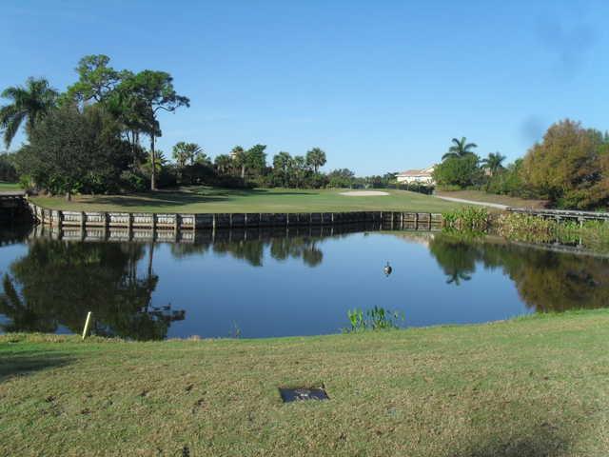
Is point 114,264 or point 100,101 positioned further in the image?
point 100,101

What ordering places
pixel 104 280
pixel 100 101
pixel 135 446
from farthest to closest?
pixel 100 101
pixel 104 280
pixel 135 446

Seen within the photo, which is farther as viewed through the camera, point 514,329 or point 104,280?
point 104,280

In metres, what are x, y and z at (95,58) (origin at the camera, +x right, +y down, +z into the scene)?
(-24.90, -20.25, 66.69)

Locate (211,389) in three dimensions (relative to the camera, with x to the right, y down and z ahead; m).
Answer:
(-1.14, 1.98, 6.87)

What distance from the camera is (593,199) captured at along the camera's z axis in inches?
2090

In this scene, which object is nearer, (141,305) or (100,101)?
(141,305)

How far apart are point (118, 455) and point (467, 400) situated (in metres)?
3.92

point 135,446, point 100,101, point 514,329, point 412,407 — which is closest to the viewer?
point 135,446

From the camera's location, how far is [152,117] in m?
71.2

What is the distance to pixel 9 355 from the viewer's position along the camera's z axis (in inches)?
347

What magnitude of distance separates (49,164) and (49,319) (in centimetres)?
3684

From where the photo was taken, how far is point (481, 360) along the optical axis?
335 inches

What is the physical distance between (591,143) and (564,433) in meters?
56.2

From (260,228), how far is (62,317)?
2990 centimetres

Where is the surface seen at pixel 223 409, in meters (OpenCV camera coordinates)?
(-0.90, 2.02, 6.22)

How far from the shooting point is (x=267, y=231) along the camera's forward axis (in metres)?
43.6

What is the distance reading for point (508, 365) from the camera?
814 centimetres

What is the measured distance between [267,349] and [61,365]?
3.51 meters

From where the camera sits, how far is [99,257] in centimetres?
2831

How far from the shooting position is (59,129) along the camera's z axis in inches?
1946

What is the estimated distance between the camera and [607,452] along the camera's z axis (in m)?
5.34

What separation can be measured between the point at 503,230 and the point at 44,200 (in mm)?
41825
